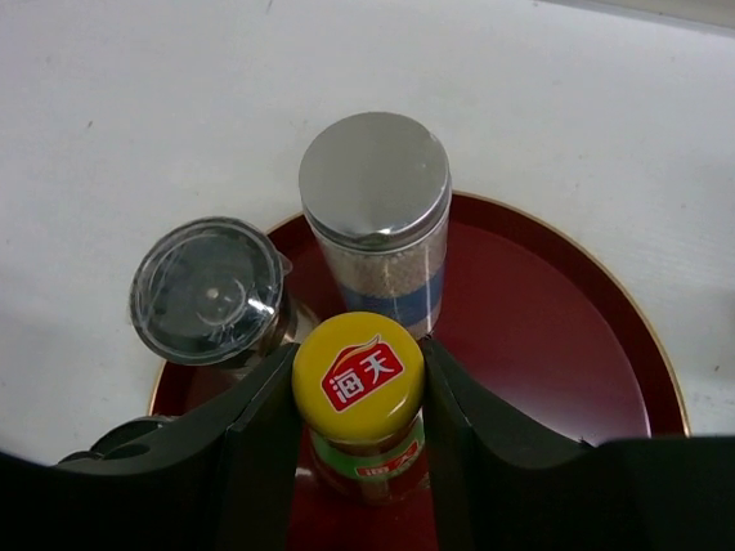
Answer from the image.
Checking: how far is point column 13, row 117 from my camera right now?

43.0 cm.

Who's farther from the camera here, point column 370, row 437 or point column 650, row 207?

Point column 650, row 207.

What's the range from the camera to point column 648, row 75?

38.4 cm.

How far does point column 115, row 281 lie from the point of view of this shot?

36.0 cm.

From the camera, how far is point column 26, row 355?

34.5 cm.

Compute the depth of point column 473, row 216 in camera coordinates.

33.7 cm.

